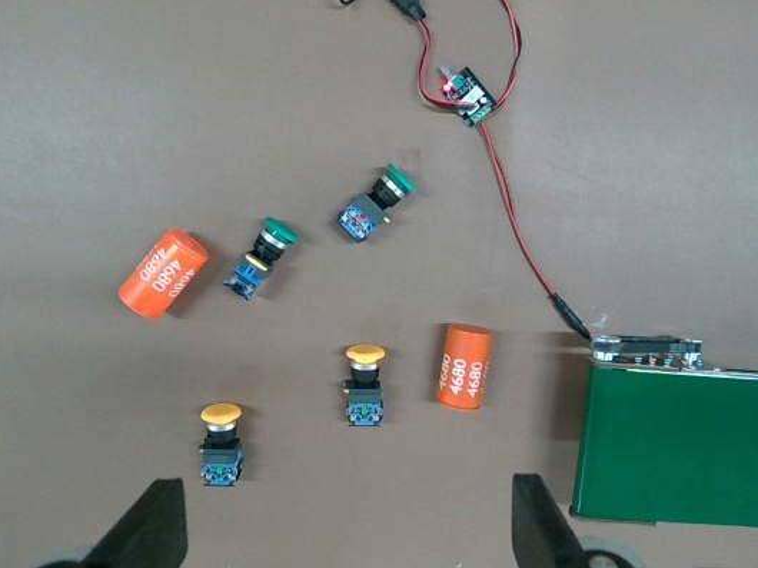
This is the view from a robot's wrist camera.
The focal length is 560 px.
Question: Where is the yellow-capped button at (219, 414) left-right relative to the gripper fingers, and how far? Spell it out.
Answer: Left by sixteen centimetres.

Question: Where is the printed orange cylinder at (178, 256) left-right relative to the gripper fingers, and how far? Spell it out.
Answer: Left by nineteen centimetres.

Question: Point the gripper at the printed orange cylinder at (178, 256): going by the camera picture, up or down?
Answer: Up.

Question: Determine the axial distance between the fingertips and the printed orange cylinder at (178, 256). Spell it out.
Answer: Thirty-six centimetres.

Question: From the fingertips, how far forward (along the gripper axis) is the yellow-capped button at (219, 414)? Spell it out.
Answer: Thirty-eight centimetres.

